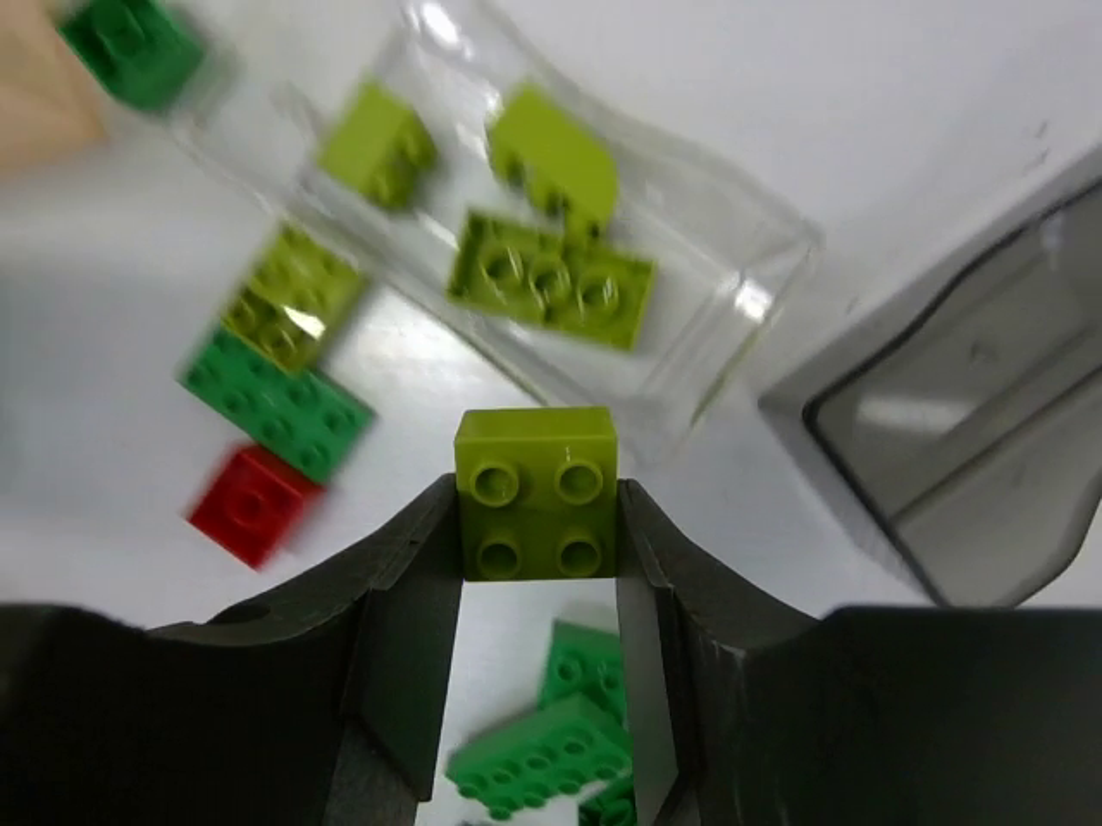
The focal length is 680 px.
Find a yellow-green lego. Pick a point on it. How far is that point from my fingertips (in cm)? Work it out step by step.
Where the fingertips would meet: pixel (539, 495), depth ≈ 14.9 cm
Yellow-green lego: pixel (534, 468), depth ≈ 13.4 cm
Forward = object depth − fingertip depth = 13.4 − 14.9 = -1.5 cm
Right of the fingertips ≈ 0.0 cm
Down from the fingertips ≈ -0.7 cm
Total distance = √(forward² + right² + down²) = √((-1.5)² + 0.0² + (-0.7)²) = 1.7 cm
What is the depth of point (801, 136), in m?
0.237
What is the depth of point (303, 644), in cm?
5.9
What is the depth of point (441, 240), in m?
0.240
